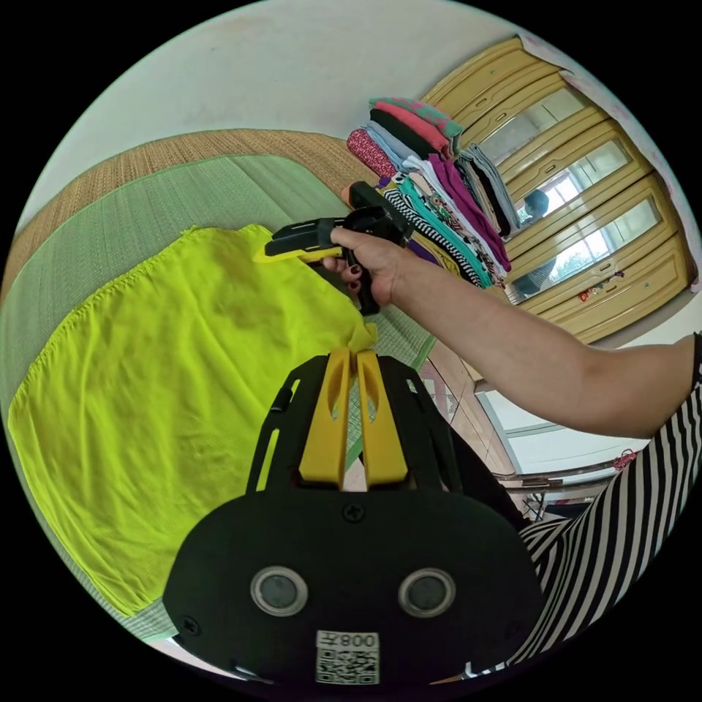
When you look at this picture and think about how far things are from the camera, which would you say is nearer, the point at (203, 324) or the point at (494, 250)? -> point at (203, 324)
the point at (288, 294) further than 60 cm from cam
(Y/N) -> N
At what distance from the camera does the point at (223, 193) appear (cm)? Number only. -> 34.6
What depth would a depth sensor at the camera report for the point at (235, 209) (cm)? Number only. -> 35.4
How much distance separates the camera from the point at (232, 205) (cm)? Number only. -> 35.4
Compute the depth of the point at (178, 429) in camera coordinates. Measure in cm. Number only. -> 20.0
